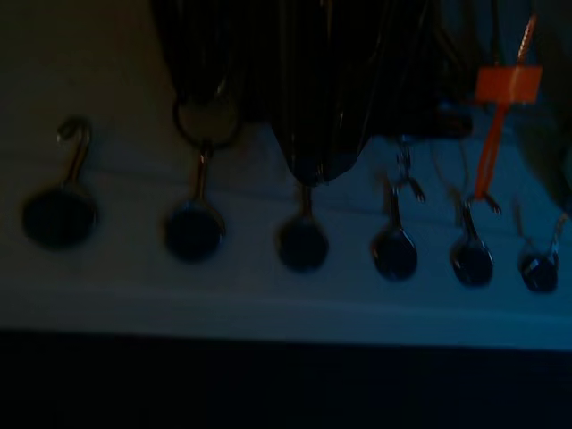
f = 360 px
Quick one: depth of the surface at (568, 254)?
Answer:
Its depth is about 0.19 m.
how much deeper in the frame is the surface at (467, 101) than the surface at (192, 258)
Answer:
Something like 0.04 m.
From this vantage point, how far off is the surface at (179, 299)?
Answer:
About 0.13 m from the camera.
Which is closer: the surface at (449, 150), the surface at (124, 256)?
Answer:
The surface at (124, 256), by the look of it.
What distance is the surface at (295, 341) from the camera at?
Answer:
Around 0.14 m.
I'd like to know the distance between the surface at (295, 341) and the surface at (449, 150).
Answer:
~0.12 m
